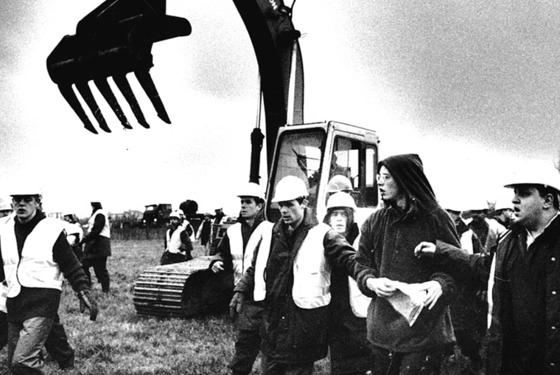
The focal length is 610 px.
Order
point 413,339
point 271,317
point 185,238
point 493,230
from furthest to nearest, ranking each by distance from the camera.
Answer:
1. point 185,238
2. point 493,230
3. point 271,317
4. point 413,339

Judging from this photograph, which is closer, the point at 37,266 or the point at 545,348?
the point at 545,348

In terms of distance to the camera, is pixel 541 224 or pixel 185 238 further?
pixel 185 238

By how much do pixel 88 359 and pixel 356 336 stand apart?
3952 mm

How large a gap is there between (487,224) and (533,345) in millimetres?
5476

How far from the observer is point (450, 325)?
12.8 ft

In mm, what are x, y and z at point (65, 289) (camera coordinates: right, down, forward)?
(-4579, 2175, 13359)

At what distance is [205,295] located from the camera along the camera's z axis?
9649 mm

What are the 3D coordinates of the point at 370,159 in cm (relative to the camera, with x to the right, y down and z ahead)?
(127, -40, 851)

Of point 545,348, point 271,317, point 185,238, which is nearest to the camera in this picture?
point 545,348

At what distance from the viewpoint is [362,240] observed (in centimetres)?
429

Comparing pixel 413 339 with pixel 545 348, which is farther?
pixel 413 339

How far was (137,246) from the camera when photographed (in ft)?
108

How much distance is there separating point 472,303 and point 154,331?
4571mm

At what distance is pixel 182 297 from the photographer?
9227 mm

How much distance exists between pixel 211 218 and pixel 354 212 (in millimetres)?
18907

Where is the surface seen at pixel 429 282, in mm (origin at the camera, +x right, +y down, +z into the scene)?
(893, 564, 3635)

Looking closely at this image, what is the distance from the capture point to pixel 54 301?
5.32 m

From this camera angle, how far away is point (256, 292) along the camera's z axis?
5148 millimetres

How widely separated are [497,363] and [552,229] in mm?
723

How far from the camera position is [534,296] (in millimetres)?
2889

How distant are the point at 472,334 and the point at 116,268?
15260 millimetres

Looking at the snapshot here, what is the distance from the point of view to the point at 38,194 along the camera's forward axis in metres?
5.57
